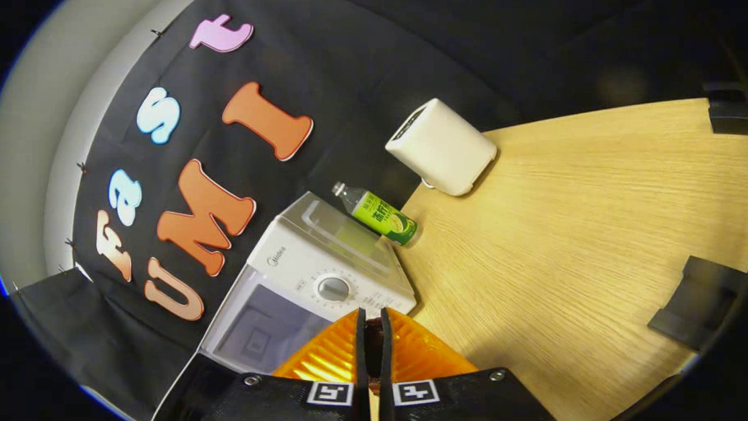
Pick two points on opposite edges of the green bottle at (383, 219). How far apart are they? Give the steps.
Physical span ~ 18.8 cm
Endpoints: (335, 187), (412, 238)
Span in pixels = sqrt((412 - 335)**2 + (238 - 187)**2) = 92 px
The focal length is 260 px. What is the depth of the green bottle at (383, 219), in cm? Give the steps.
Depth = focal length * physical span / span in pixels = 260 * 18.8 / 92 = 53.1 cm
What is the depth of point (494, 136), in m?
0.51
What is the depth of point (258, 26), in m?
0.67
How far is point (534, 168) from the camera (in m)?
0.33
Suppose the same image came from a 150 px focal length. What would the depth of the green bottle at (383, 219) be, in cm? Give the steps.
Depth = focal length * physical span / span in pixels = 150 * 18.8 / 92 = 30.7 cm
